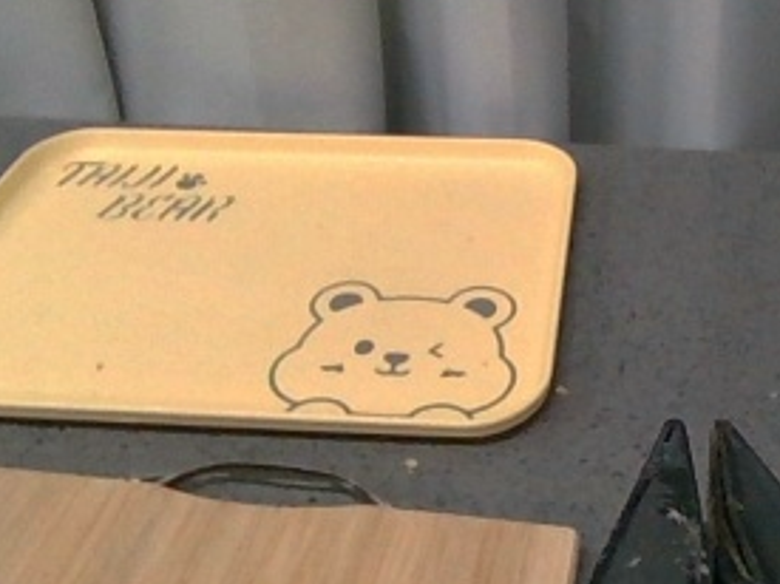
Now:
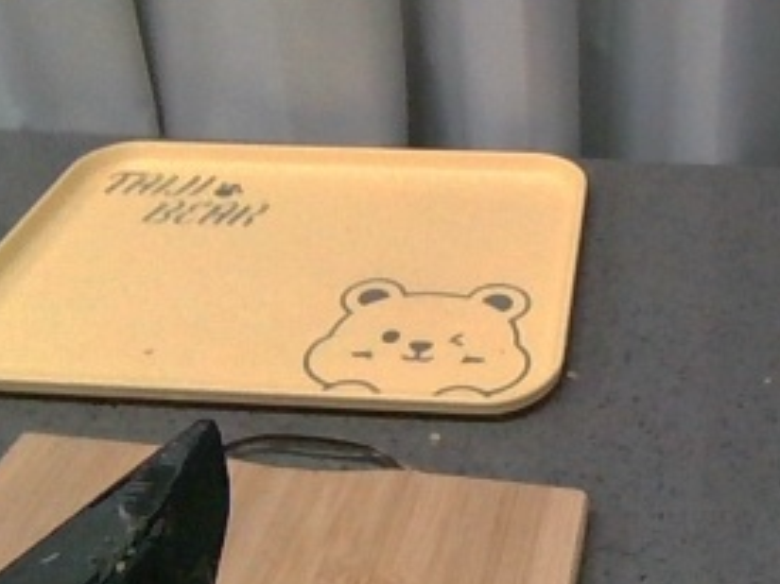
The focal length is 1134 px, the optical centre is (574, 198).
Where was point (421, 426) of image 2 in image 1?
[396, 451]
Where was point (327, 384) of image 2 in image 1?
[294, 402]
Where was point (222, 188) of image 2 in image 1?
[184, 179]
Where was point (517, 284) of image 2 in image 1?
[502, 287]
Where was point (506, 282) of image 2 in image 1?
[489, 284]
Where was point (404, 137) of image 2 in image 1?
[381, 121]
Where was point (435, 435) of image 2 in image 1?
[411, 461]
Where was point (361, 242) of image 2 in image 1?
[333, 240]
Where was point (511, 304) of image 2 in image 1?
[495, 310]
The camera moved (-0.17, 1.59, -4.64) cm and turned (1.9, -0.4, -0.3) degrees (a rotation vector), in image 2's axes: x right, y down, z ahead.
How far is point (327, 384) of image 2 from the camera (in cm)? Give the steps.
Match in image 1: (294, 402)
Lens distortion: small
Without the rotation = (294, 402) rotated by (-1.9, 0.4, 0.3) degrees = (299, 439)
Shift in y = 439 - 384 = 55 px
Pixels from centre = 439 - 198 = 241 px
Depth = (focal length * move down - pixels from centre * move ahead) / shift = (1134 * 1.59 - 241 * (-4.64)) / 55 = (1803.06 - (-1118.24)) / 55 = 2921.3 / 55 = 53.1 cm
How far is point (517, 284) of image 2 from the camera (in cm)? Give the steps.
Match in image 1: (502, 287)
Lens distortion: small
Without the rotation = (502, 287) rotated by (-1.9, 0.4, 0.3) degrees = (509, 325)
Shift in y = 325 - 284 = 41 px
Pixels from centre = 325 - 198 = 127 px
Depth = (focal length * move down - pixels from centre * move ahead) / shift = (1134 * 1.59 - 127 * (-4.64)) / 41 = (1803.06 - (-589.28)) / 41 = 2392.34 / 41 = 58.3 cm
